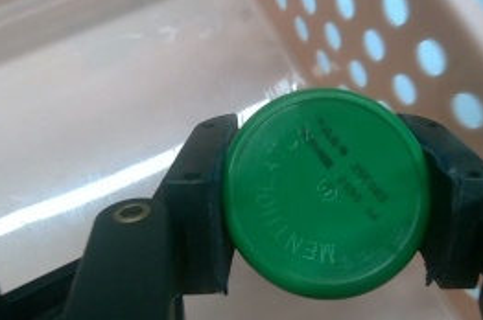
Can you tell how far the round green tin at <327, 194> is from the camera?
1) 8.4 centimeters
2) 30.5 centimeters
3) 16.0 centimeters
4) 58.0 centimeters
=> 1)
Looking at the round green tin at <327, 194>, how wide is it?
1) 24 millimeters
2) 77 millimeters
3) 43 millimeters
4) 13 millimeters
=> 3)
